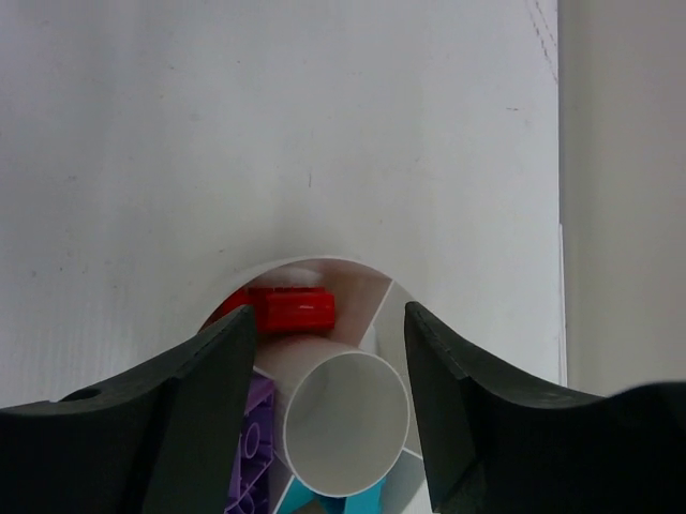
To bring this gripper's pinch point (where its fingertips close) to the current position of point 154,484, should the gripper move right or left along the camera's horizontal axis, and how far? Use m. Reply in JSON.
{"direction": "left", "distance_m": 0.027}

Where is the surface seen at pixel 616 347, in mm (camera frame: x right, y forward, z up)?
(257, 397, -83)

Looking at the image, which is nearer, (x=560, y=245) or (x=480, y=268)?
(x=480, y=268)

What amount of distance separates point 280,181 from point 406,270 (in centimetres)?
12.2

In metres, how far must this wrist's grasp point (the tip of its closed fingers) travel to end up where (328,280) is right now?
0.098

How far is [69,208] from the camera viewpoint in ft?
0.787

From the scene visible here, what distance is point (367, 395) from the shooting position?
206 mm

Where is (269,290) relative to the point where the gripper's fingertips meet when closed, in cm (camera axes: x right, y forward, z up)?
(-3.5, 7.7, 0.3)

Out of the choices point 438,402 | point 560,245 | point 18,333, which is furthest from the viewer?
point 560,245

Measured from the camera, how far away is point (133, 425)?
0.211ft

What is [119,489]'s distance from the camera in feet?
0.207

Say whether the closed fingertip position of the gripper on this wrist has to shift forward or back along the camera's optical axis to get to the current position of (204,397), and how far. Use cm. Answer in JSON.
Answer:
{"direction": "back", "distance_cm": 5.4}

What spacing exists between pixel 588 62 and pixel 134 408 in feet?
1.722

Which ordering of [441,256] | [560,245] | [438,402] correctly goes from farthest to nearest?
1. [560,245]
2. [441,256]
3. [438,402]

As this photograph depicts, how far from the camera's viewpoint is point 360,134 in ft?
1.078

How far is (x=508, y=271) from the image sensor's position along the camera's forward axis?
0.393 metres

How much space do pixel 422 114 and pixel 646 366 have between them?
29.8 cm

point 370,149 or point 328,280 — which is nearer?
point 328,280

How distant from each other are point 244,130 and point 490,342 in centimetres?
27.1

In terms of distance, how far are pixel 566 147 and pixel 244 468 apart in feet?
1.450

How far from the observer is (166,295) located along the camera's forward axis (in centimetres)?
26.1

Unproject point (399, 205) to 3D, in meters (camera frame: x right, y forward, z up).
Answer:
(0.043, 0.341, 0.044)

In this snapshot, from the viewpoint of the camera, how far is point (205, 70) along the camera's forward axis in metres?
0.278

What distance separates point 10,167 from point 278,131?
0.158 metres

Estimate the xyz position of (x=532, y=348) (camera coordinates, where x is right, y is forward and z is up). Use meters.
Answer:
(0.178, 0.402, -0.084)

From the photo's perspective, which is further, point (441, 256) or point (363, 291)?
point (441, 256)

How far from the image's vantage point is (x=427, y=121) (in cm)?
35.8
